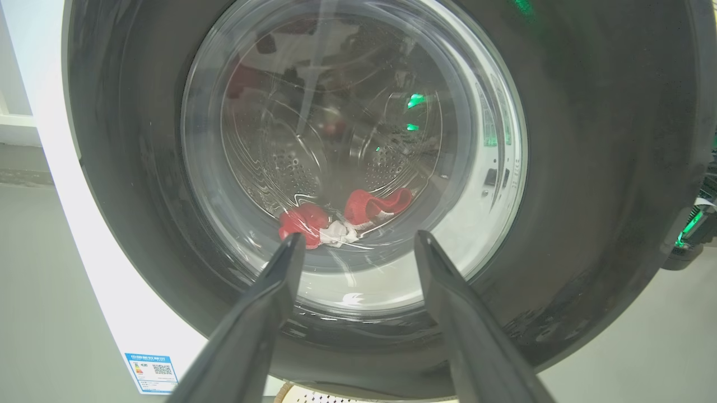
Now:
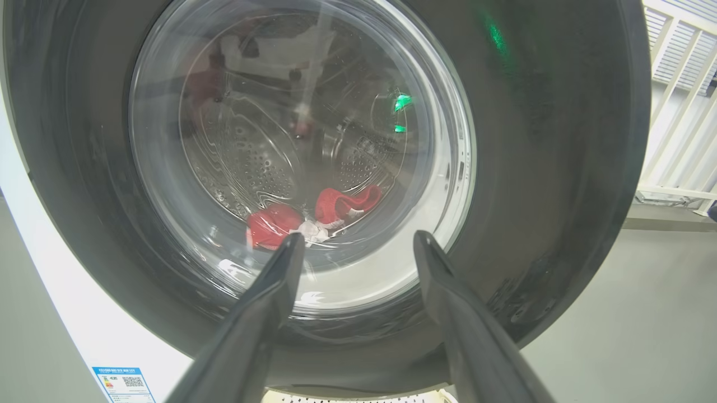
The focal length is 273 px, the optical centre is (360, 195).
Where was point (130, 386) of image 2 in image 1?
[159, 373]
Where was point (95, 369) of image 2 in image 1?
[127, 355]
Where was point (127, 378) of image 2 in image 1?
[157, 366]
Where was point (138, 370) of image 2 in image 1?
[167, 359]
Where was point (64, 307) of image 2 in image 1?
[101, 295]
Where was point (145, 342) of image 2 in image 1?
[176, 333]
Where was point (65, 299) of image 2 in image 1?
[103, 288]
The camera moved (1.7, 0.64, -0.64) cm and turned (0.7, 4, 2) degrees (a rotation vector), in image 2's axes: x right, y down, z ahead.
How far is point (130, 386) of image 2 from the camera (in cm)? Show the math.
In image 1: (159, 373)
Lens distortion: too large to triangulate
Estimated depth ≈ 38.7 cm
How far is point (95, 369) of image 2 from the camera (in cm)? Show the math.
In image 1: (127, 355)
Lens distortion: too large to triangulate
Estimated depth ≈ 36.4 cm
